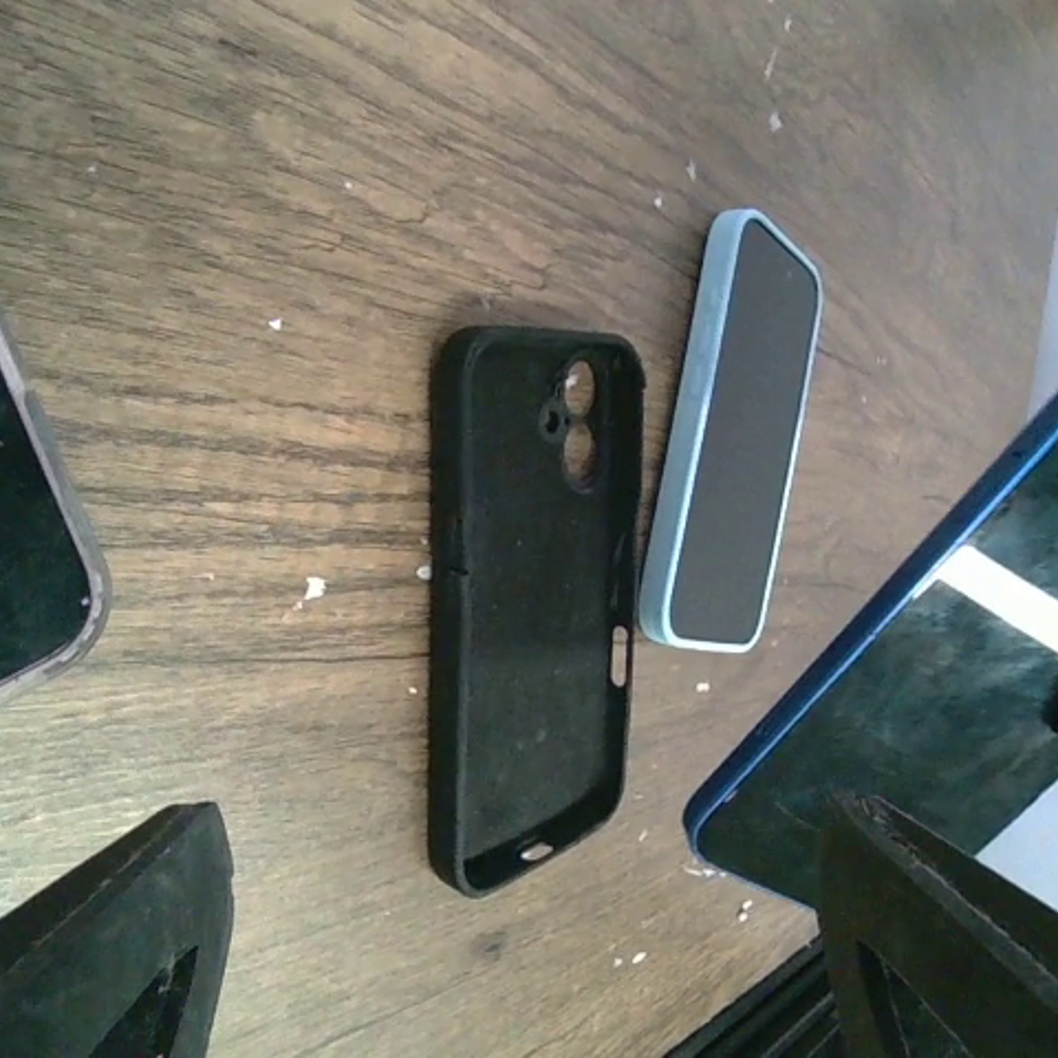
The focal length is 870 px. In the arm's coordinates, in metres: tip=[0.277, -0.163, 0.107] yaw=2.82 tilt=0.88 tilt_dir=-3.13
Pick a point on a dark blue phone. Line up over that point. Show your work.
Dark blue phone: at (973, 662)
Spot straight below the gripper: (120, 663)
Gap right in the image ≈ 0.128 m
Gap up in the image ≈ -0.009 m
Image right, in the arm's axes = (cos(yaw), sin(yaw)) = (cos(2.82), sin(2.82)) = (-0.949, 0.316)
Image up, in the arm's axes = (-sin(yaw), cos(yaw)) = (-0.316, -0.949)
Move = gap right · image right + gap up · image up = 0.128 · (-0.949, 0.316) + (-0.009) · (-0.316, -0.949) = (-0.119, 0.049) m
New position = tip + move = (0.277, -0.163) + (-0.119, 0.049) = (0.158, -0.114) m
Distance to move = √((-0.119)² + 0.049²) = 0.129 m
Lined up before the move (within 0.02 m)? 0.129 ≥ 0.02, so no
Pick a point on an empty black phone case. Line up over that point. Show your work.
Empty black phone case: at (532, 607)
Spot straight below the gripper: (120, 663)
Gap right in the image ≈ 0.113 m
Gap up in the image ≈ -0.012 m, ignoring height (the point only appears above the landing spot because of the viewpoint)
Image right, in the arm's axes = (cos(yaw), sin(yaw)) = (cos(2.82), sin(2.82)) = (-0.949, 0.316)
Image up, in the arm's axes = (-sin(yaw), cos(yaw)) = (-0.316, -0.949)
Move = gap right · image right + gap up · image up = 0.113 · (-0.949, 0.316) + (-0.012) · (-0.316, -0.949) = (-0.103, 0.047) m
New position = tip + move = (0.277, -0.163) + (-0.103, 0.047) = (0.174, -0.116) m
Distance to move = √((-0.103)² + 0.047²) = 0.113 m
Lined up before the move (within 0.02 m)? 0.113 ≥ 0.02, so no
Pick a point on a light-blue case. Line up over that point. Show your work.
Light-blue case: at (737, 430)
Spot straight below the gripper: (120, 663)
Gap right in the image ≈ 0.212 m
Gap up in the image ≈ 0.033 m
Image right, in the arm's axes = (cos(yaw), sin(yaw)) = (cos(2.82), sin(2.82)) = (-0.949, 0.316)
Image up, in the arm's axes = (-sin(yaw), cos(yaw)) = (-0.316, -0.949)
Move = gap right · image right + gap up · image up = 0.212 · (-0.949, 0.316) + 0.033 · (-0.316, -0.949) = (-0.212, 0.036) m
New position = tip + move = (0.277, -0.163) + (-0.212, 0.036) = (0.065, -0.127) m
Distance to move = √((-0.212)² + 0.036²) = 0.215 m
Lined up before the move (within 0.02 m)? 0.215 ≥ 0.02, so no
